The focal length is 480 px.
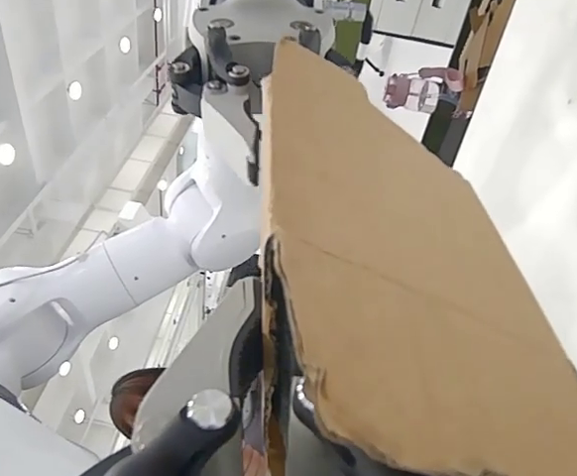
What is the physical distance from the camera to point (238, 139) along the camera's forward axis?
186 millimetres

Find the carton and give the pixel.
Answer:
[416,330]

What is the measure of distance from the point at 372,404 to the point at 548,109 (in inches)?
16.60

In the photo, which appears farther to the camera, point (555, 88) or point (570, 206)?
point (555, 88)

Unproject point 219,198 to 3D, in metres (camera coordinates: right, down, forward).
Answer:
(-0.070, -0.037, 0.455)

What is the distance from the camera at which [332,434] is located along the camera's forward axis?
0.07 meters

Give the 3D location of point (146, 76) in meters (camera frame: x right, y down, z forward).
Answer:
(-2.196, -2.411, 7.201)

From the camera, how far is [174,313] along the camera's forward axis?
18.365 ft

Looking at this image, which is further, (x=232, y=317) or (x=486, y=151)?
(x=486, y=151)

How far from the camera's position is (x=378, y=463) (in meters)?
0.07

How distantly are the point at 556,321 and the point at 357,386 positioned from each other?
336mm

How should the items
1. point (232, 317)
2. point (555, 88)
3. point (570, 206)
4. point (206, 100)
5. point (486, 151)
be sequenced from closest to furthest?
point (232, 317)
point (206, 100)
point (570, 206)
point (555, 88)
point (486, 151)

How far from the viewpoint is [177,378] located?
9.2 cm

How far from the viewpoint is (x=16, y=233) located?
533.1 centimetres

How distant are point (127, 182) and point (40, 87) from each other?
1.69 meters

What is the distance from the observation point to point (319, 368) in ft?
0.25

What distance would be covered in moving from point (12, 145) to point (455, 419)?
6090 millimetres

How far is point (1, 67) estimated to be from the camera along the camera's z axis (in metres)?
4.75
